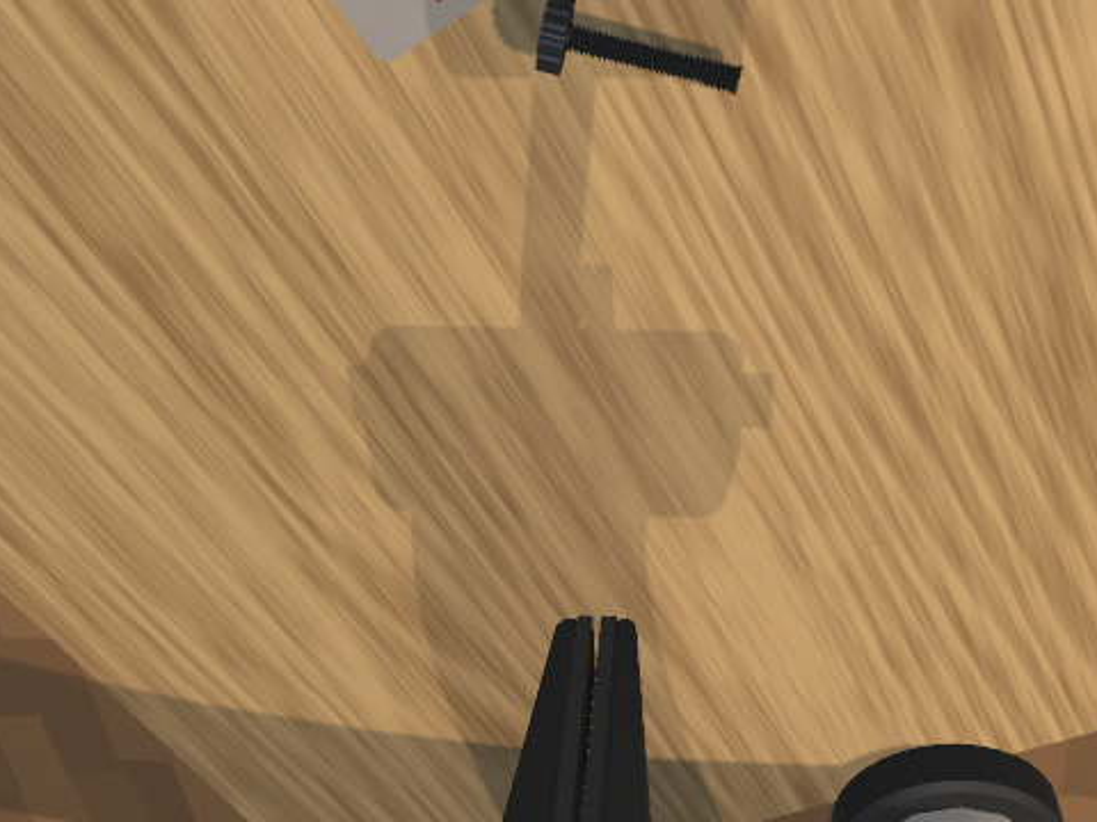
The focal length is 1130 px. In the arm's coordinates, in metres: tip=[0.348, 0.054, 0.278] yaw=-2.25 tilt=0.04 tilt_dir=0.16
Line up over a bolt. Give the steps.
Bolt: at (622, 51)
Where the gripper would land: (674, 91)
Gap right in the image: about -0.013 m
Gap up in the image: about 0.014 m
Image right, in the arm's axes = (cos(yaw), sin(yaw)) = (cos(-2.25), sin(-2.25)) = (-0.628, -0.778)
Image up, in the arm's axes = (-sin(yaw), cos(yaw)) = (0.778, -0.628)
Move = gap right * image right + gap up * image up = -0.013 * (-0.628, -0.778) + 0.014 * (0.778, -0.628) = (0.019, 0.001) m
Target = tip + move = (0.348, 0.054) + (0.019, 0.001) = (0.367, 0.055) m
Length of the move = sqrt(0.019^2 + 0.001^2) = 0.019 m
Lined up before the move (within 0.02 m)? 0.019 < 0.02, so yes
